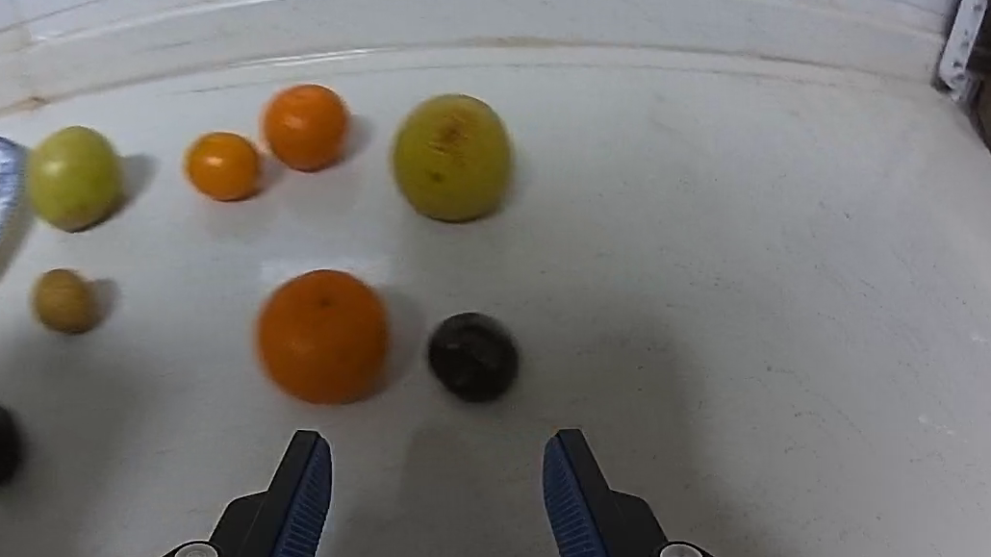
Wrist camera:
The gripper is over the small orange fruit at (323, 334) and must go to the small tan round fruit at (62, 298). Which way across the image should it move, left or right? left
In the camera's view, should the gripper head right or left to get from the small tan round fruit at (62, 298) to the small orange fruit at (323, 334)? right
